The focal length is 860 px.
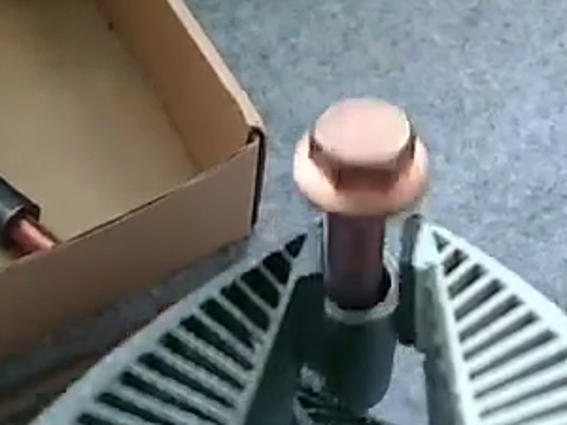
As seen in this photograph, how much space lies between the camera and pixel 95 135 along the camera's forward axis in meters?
0.321

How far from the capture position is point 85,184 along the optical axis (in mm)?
310

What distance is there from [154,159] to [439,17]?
0.146 metres

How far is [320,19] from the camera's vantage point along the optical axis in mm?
366

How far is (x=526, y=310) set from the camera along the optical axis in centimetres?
9.9

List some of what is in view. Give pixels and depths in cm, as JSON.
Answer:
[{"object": "copper bolt", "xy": [361, 165], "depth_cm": 10.5}]

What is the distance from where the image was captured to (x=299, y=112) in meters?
0.338

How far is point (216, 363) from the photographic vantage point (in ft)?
0.328

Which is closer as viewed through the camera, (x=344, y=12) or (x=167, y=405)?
(x=167, y=405)

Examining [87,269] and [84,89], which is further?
[84,89]

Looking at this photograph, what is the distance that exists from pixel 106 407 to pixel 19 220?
0.688 ft

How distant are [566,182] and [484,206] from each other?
3.9cm

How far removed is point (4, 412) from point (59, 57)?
0.135 m

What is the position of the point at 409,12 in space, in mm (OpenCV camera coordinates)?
(56, -89, 374)

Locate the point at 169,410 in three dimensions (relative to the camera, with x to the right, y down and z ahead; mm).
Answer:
(-12, 20, 93)

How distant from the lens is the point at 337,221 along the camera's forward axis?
0.382ft

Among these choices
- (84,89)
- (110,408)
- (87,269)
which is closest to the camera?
(110,408)

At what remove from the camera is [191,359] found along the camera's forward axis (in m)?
0.102
